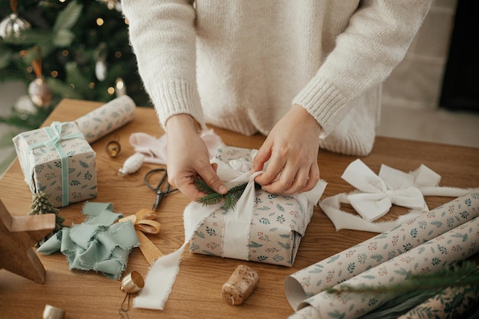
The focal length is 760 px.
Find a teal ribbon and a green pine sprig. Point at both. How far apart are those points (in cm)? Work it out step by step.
Teal ribbon: pixel (63, 160), depth ≈ 117.4 cm
Green pine sprig: pixel (221, 197), depth ≈ 111.0 cm
Offset across the image ≈ 25.2 cm
Depth offset = 117.4 - 111.0 = 6.4 cm
Total distance = √(offset across the image² + depth offset²) = √(25.2² + 6.4²) = 26.0 cm
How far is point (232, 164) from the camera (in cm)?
118.7
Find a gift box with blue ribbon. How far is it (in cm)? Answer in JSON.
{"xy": [58, 163], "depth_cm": 117.3}
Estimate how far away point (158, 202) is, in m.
1.217
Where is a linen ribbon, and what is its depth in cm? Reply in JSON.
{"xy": [197, 217], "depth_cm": 109.6}
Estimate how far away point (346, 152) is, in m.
1.359
